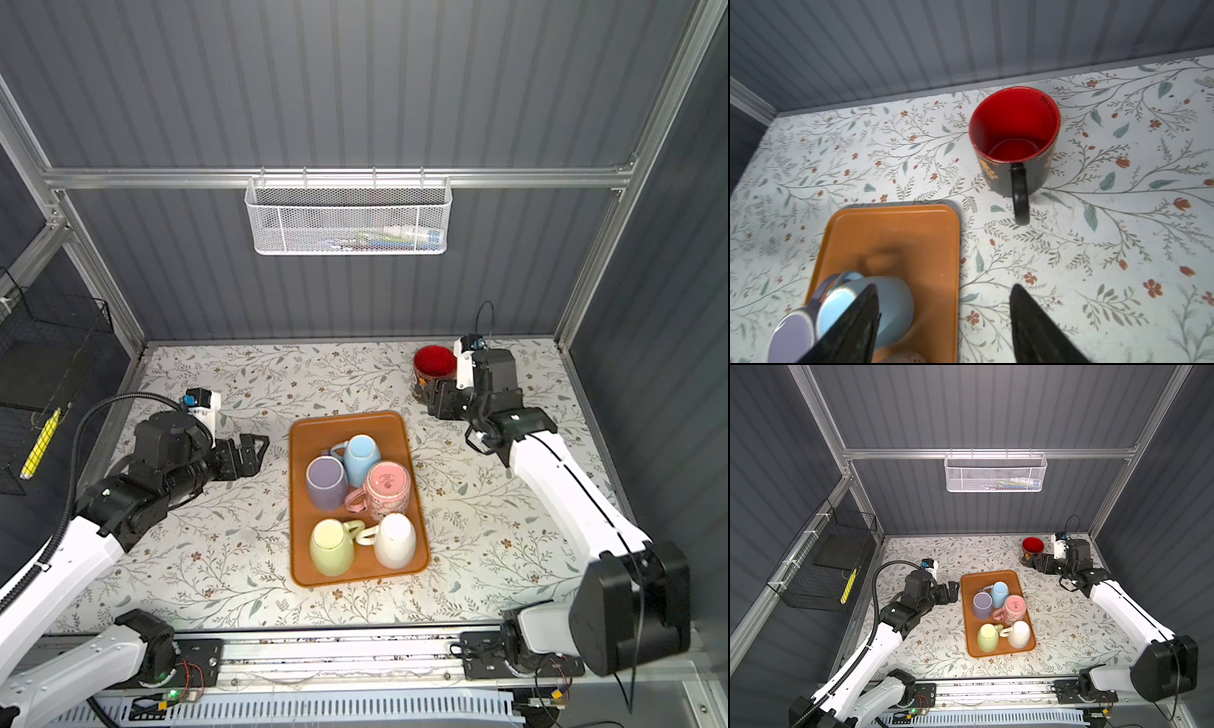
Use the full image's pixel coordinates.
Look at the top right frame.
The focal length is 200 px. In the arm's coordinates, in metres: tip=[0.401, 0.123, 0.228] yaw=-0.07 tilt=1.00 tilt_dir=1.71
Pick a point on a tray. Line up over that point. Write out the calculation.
Tray: pixel (896, 227)
Going straight down, the gripper lands at: (992, 296)
Error right in the picture ≈ -0.153 m
Error up in the picture ≈ 0.102 m
Picture right, in the arm's axes = (cos(yaw), sin(yaw)) = (cos(-0.07), sin(-0.07)) = (0.998, -0.070)
Picture up, in the arm's axes = (-sin(yaw), cos(yaw)) = (0.070, 0.998)
Move = error right × picture right + error up × picture up = -0.153 × (0.998, -0.070) + 0.102 × (0.070, 0.998) = (-0.146, 0.113) m
New position = tip + move = (0.401, 0.123) + (-0.146, 0.113) = (0.255, 0.236) m
Length of the move = √((-0.146)² + 0.113²) = 0.185 m
Already lined up (within 0.02 m)? 0.185 ≥ 0.02, so no
